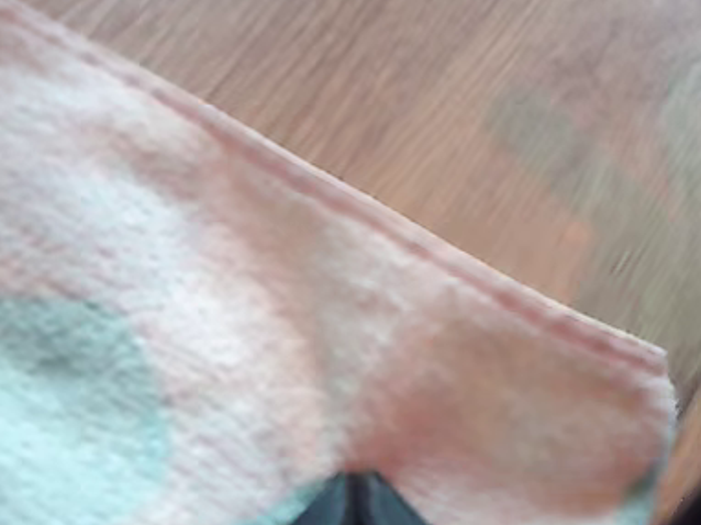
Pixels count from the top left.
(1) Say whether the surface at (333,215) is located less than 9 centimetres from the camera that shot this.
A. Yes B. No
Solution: B
